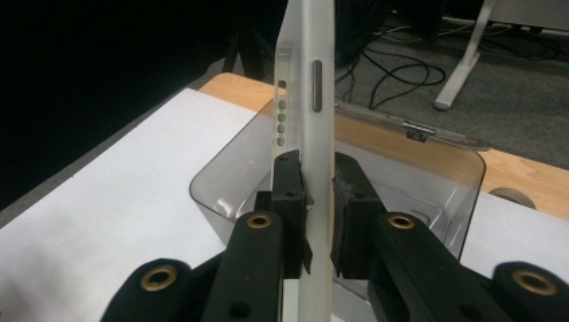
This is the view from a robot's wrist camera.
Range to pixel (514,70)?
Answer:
Pixel (514,70) sits about 4.8 feet away.
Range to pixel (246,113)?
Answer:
Pixel (246,113) sits about 1.6 feet away.
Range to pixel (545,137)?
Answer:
Pixel (545,137) sits about 3.8 feet away.
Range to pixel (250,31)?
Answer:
Pixel (250,31) sits about 4.7 feet away.
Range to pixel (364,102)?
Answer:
Pixel (364,102) sits about 4.8 feet away.
